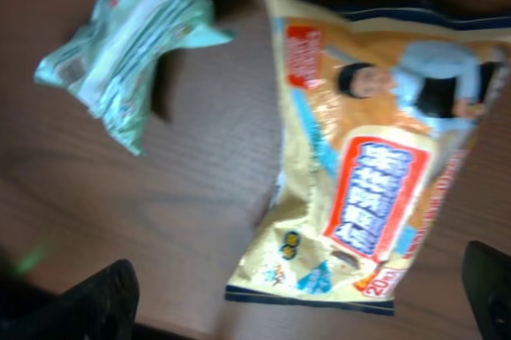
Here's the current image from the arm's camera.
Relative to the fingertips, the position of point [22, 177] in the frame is higher.
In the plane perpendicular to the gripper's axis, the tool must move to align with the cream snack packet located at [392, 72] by 0.047 m right and 0.046 m up.
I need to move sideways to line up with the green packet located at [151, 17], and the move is 0.068 m left.
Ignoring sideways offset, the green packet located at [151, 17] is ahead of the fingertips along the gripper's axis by 0.100 m.
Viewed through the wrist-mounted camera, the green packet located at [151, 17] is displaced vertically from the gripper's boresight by 0.070 m up.
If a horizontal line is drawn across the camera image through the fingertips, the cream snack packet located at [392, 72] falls above it.
